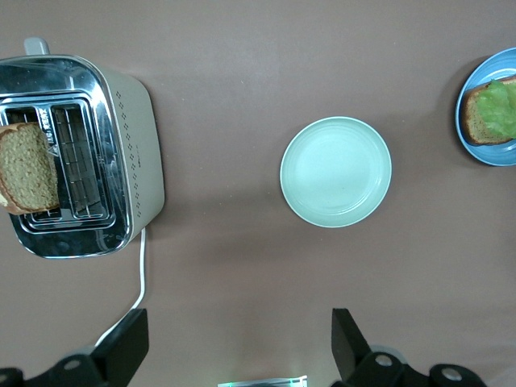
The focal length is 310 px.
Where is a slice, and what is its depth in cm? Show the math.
Location: (27, 169)
Endpoints: (23, 122), (30, 212)
Apparent size = sqrt((30 - 23)^2 + (212 - 122)^2) = 90 px
Real size: about 10.5 cm
Depth = focal length * real size / apparent size = 310 * 10.5 / 90 = 36.2 cm
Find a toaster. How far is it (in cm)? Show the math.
Location: (92, 110)
Endpoints: (71, 56), (93, 255)
Apparent size = sqrt((93 - 71)^2 + (255 - 56)^2) = 200 px
Real size: about 24.4 cm
Depth = focal length * real size / apparent size = 310 * 24.4 / 200 = 37.8 cm
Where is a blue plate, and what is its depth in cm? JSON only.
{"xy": [501, 66], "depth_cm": 53.5}
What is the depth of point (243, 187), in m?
0.575
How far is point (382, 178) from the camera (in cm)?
56.5
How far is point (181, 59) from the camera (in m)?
0.522
